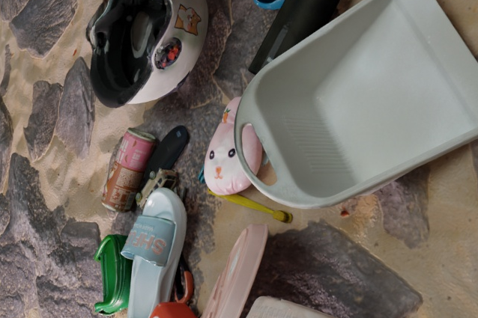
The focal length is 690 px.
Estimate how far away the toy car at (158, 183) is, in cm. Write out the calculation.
Edge pixels: (135, 198), (177, 174)
True size ~ 8.4 cm
Size in pixels = sqrt((177 - 135)**2 + (198 - 174)**2) = 48 px
Distance from the camera = focal length * true size / size in pixels = 690 * 8.4 / 48 = 120.8 cm
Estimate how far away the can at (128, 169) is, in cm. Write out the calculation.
Edge pixels: (141, 131), (111, 210)
True size ~ 15.3 cm
Size in pixels = sqrt((141 - 111)**2 + (210 - 131)**2) = 85 px
Distance from the camera = focal length * true size / size in pixels = 690 * 15.3 / 85 = 124.2 cm
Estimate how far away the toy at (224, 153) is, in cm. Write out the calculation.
Edge pixels: (240, 97), (203, 180)
True size ~ 13.6 cm
Size in pixels = sqrt((240 - 203)**2 + (180 - 97)**2) = 91 px
Distance from the camera = focal length * true size / size in pixels = 690 * 13.6 / 91 = 103.1 cm
